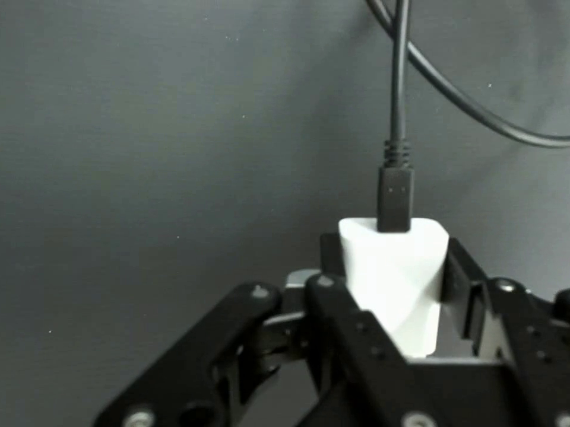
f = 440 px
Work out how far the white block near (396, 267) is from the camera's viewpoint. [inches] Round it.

6 in

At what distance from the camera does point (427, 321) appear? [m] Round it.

0.16 m

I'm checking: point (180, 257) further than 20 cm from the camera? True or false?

true

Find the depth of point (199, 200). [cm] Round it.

30 cm

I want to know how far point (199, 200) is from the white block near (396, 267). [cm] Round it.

18 cm

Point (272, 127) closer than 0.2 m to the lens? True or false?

false

